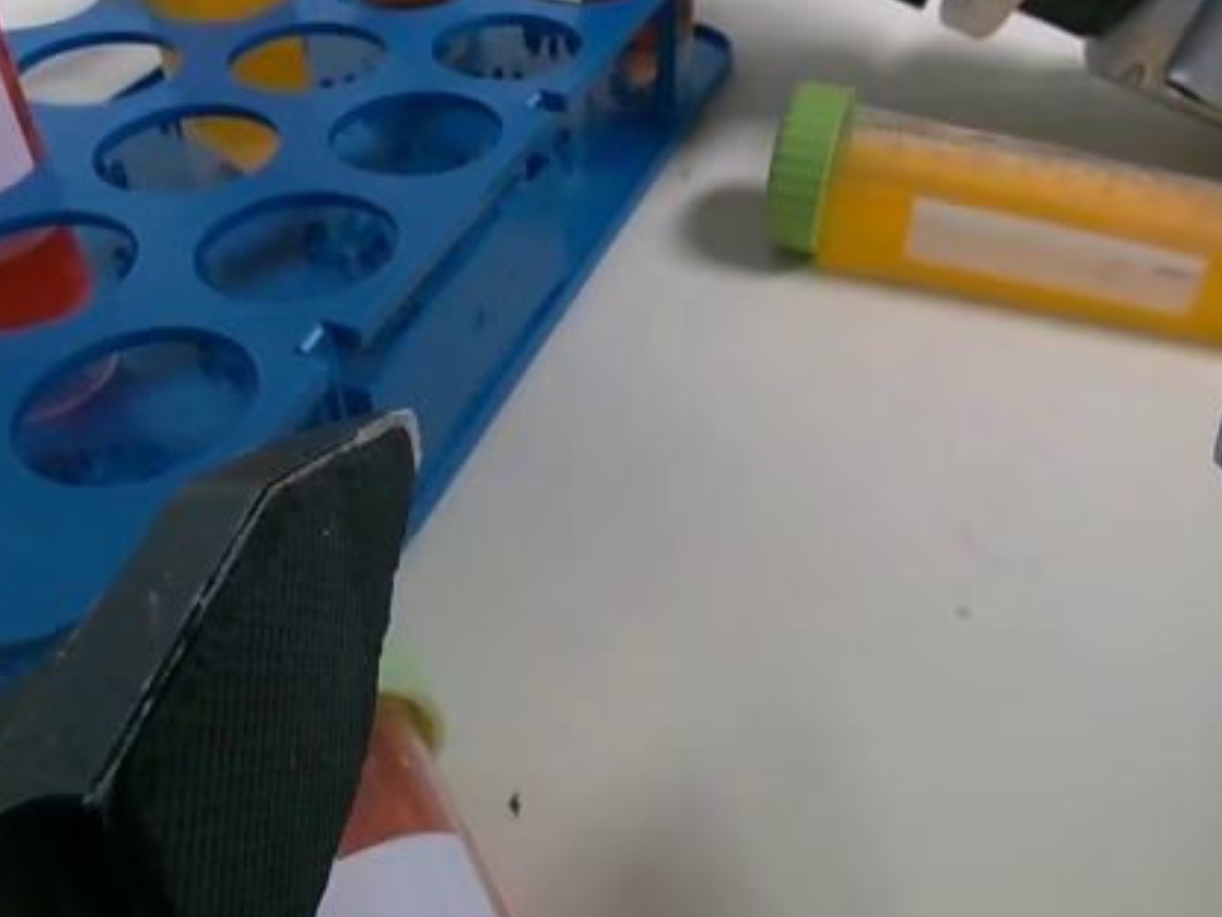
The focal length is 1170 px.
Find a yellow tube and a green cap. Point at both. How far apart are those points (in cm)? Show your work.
Yellow tube: at (894, 198), depth ≈ 23.7 cm
Green cap: at (815, 127), depth ≈ 24.1 cm
Difference across the image ≈ 2.2 cm
Depth difference = 24.1 − 23.7 = 0.4 cm
Straight-line distance = √(difference across the image² + depth difference²) = √(2.2² + 0.4²) = 2.2 cm
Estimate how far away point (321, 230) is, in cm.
19.0
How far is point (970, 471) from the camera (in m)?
0.201
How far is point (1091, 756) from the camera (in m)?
0.159
